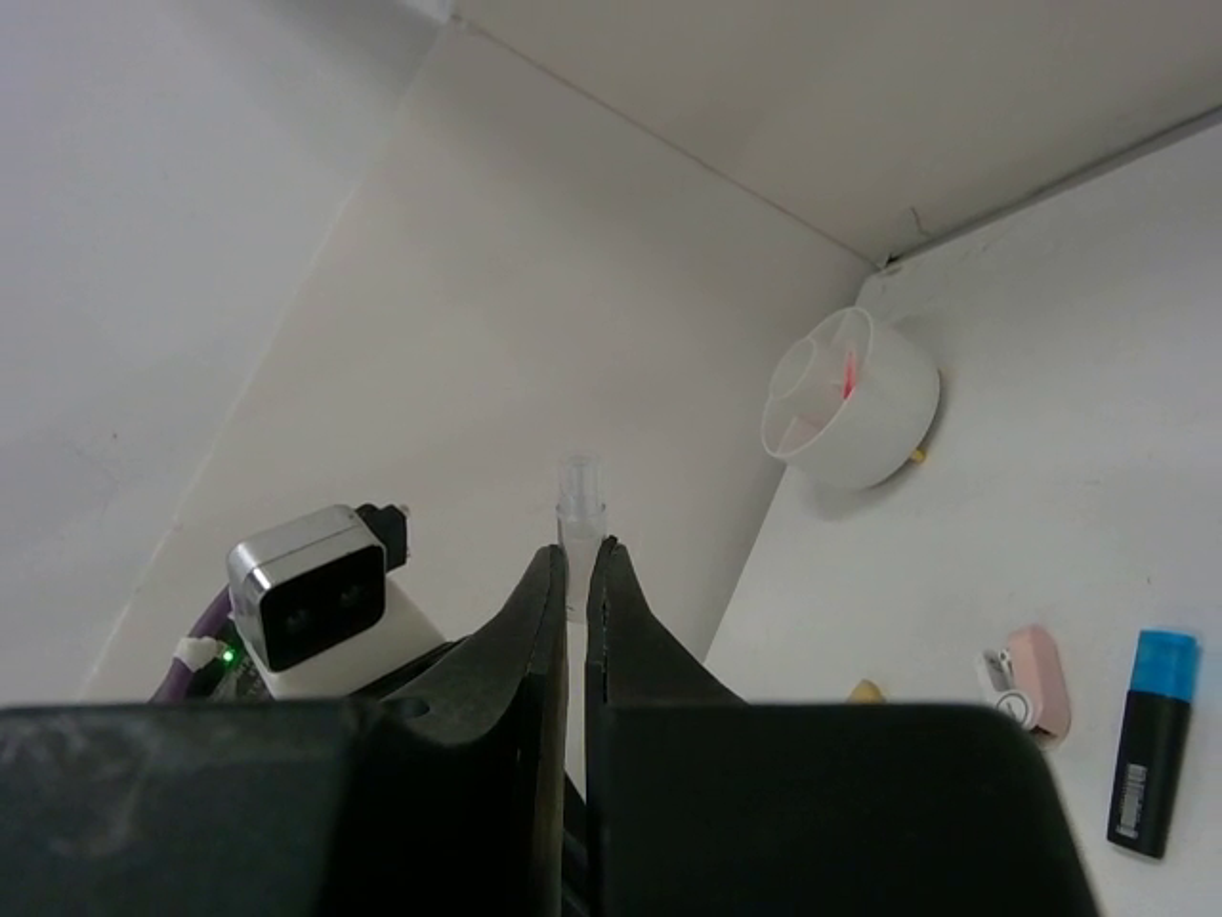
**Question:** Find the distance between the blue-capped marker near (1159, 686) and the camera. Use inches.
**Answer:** 14 in

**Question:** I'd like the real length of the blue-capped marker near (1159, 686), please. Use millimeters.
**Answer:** 105 mm

